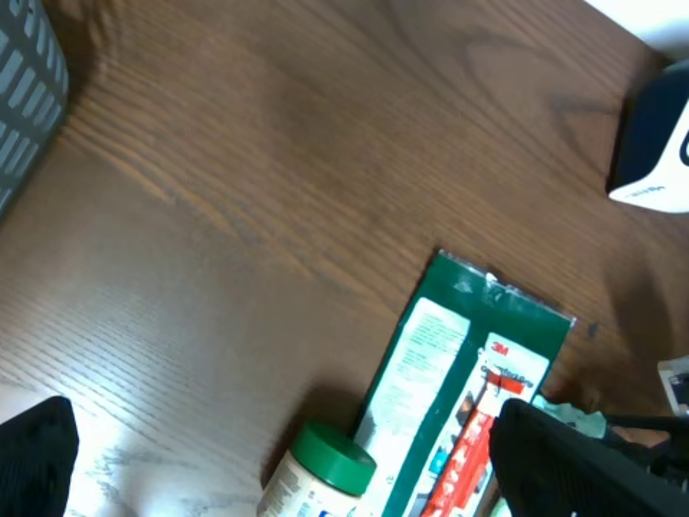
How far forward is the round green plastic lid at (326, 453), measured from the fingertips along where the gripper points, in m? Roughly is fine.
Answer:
0.17
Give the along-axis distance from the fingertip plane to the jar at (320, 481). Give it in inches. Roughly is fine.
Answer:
6
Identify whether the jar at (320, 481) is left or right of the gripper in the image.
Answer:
right
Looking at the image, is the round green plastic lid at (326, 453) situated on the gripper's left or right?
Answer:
right
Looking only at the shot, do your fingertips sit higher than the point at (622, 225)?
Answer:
no
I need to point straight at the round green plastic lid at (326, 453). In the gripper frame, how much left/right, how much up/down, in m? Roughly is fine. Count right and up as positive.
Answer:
0.03, -0.21
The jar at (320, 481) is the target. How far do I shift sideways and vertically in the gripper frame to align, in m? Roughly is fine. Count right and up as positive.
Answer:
0.03, -0.22
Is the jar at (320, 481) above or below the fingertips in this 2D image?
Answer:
below
